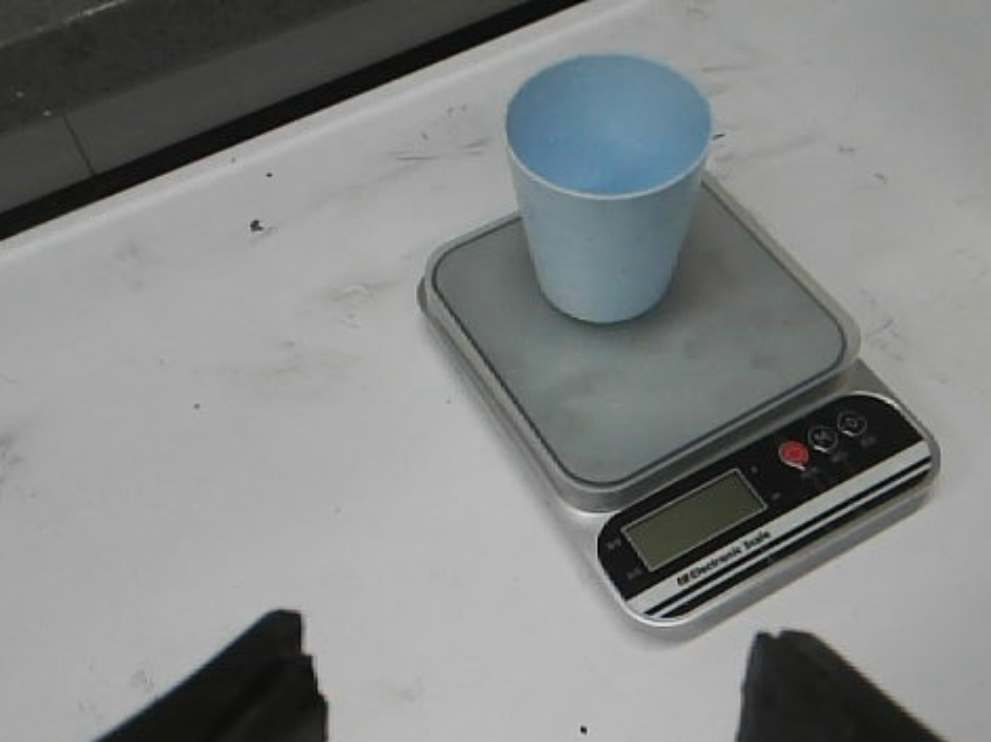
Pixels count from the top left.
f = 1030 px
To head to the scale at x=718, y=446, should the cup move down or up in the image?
Down.
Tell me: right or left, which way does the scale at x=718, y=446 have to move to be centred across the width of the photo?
Left.
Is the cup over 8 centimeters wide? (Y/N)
N.
